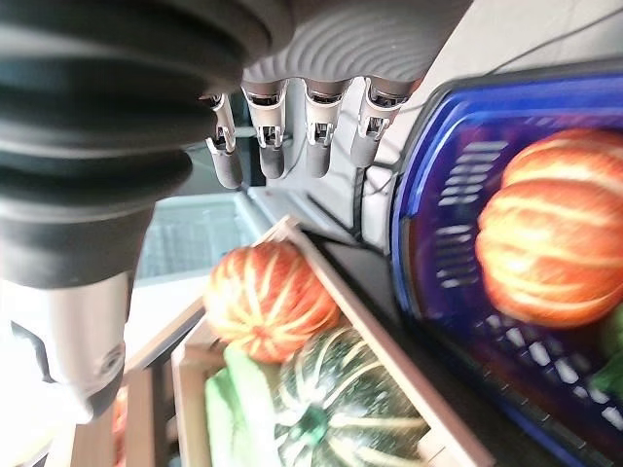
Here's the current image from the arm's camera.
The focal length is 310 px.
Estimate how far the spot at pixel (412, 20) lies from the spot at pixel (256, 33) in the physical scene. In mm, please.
36 mm
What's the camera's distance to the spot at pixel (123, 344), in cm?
8.2 cm
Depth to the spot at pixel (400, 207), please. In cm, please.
38.5 cm
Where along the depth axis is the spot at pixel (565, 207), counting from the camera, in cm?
22.7 cm
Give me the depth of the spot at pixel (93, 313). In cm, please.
6.6 cm
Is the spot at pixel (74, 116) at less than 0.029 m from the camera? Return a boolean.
False
